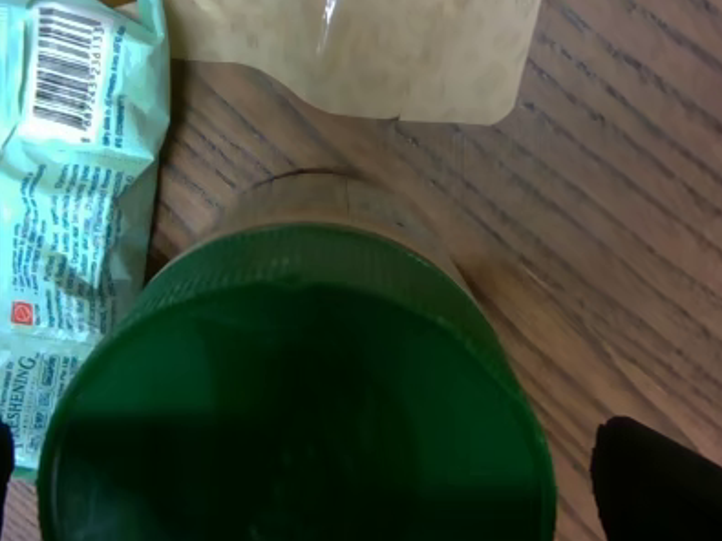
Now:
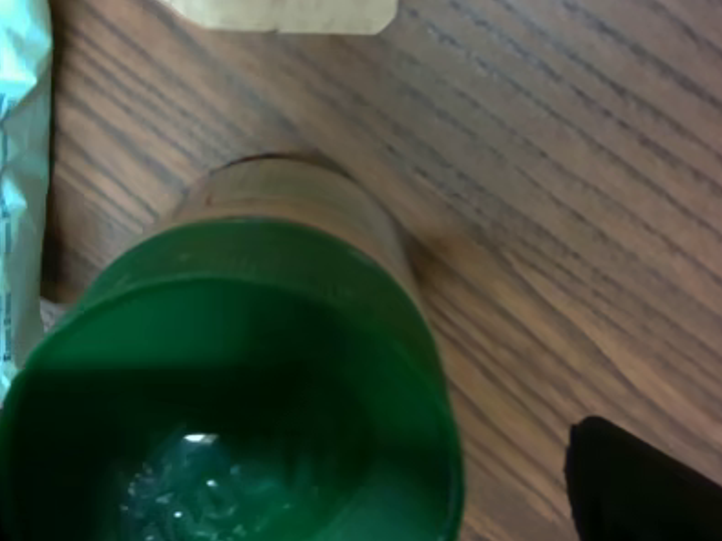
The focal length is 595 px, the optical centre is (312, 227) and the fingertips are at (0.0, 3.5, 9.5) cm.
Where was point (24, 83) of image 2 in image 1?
[142, 160]
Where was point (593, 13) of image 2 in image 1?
[710, 113]
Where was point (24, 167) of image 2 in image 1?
[131, 242]
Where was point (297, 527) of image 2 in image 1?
out of view
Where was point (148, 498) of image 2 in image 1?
out of view
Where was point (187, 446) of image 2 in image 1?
out of view
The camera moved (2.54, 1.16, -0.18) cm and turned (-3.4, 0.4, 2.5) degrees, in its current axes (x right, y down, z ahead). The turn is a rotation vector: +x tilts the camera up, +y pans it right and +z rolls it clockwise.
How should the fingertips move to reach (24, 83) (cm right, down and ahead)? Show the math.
Match in image 1: (142, 160)
Lens distortion: small
Corrected for the turn = (142, 160) rotated by (3.4, -0.4, -2.5) degrees = (133, 131)
Disparity in x = 133 - 24 = 109 px
Pixels from centre = 133 - 312 = -179 px
Depth = (focal length · move right - pixels from centre · move ahead) / disparity = (595 · 2.54 - (-179) · (-0.18)) / 109 = (1511.3 - 32.22) / 109 = 1479.08 / 109 = 13.6 cm
Right of the camera = (x - centre x) · depth / focal length = (24 - 312) · 13.6 / 595 = -6.6 cm
Down from the camera = (y - centre y) · depth / focal length = (83 - 227) · 13.6 / 595 = -3.3 cm
From the fingertips = (right, down, depth) - fingertips = (-6.6, -3.3, 13.6) - (0.0, 3.5, 9.5) = (-6.6, -6.8, 4.1) cm
Is that point where the fingertips would close? no
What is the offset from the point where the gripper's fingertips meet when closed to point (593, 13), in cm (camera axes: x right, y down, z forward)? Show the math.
Match in image 1: (710, 113)
Lens distortion: small
Corrected for the turn = (710, 113) rotated by (3.4, -0.4, -2.5) degrees = (703, 59)
Disparity in x = 703 - 593 = 110 px
Pixels from centre = 703 - 312 = 391 px
Depth = (focal length · move right - pixels from centre · move ahead) / disparity = (595 · 2.54 - 391 · (-0.18)) / 110 = (1511.3 - (-70.38)) / 110 = 1581.68 / 110 = 14.4 cm
Right of the camera = (x - centre x) · depth / focal length = (593 - 312) · 14.4 / 595 = 6.8 cm
Down from the camera = (y - centre y) · depth / focal length = (13 - 227) · 14.4 / 595 = -5.2 cm
From the fingertips = (right, down, depth) - fingertips = (6.8, -5.2, 14.4) - (0.0, 3.5, 9.5) = (6.8, -8.7, 4.9) cm
Is that point where the fingertips would close? no
